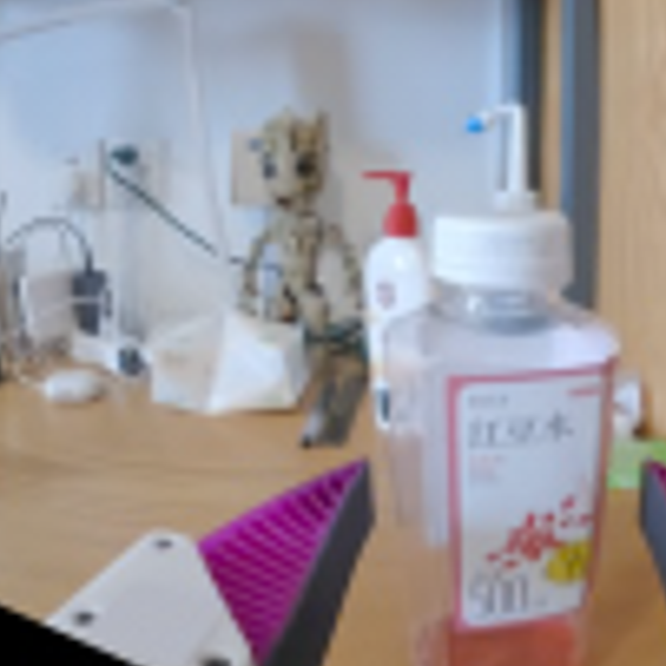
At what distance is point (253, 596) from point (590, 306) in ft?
1.472

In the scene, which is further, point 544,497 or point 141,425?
point 141,425

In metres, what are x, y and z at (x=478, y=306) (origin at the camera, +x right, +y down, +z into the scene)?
(0.039, -0.007, 0.153)

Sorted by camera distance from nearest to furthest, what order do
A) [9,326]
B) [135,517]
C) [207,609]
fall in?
[207,609] < [135,517] < [9,326]

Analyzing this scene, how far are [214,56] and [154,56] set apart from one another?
80 mm

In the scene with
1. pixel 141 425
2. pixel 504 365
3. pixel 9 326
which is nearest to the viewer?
pixel 504 365

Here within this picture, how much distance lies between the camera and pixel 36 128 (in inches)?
25.90

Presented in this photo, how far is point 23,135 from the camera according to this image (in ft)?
2.169

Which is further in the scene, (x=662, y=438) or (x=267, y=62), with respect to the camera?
(x=267, y=62)

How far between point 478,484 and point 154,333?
1.850 ft

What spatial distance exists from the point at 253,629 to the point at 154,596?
0.064 feet

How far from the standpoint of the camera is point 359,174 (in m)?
0.653

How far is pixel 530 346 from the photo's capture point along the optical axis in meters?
0.146

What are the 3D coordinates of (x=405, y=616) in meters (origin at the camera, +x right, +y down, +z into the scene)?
(0.026, 0.138, 0.254)

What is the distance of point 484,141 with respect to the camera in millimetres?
637

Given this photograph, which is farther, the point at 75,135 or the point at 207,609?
the point at 75,135

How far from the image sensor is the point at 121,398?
20.36 inches

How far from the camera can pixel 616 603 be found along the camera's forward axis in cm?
23.5

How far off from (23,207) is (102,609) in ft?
2.427

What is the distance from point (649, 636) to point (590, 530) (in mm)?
110

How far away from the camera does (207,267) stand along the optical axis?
2.270ft

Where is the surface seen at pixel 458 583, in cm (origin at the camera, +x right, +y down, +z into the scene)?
(3.3, 7.8, 16.4)

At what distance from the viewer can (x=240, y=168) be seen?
2.014 feet
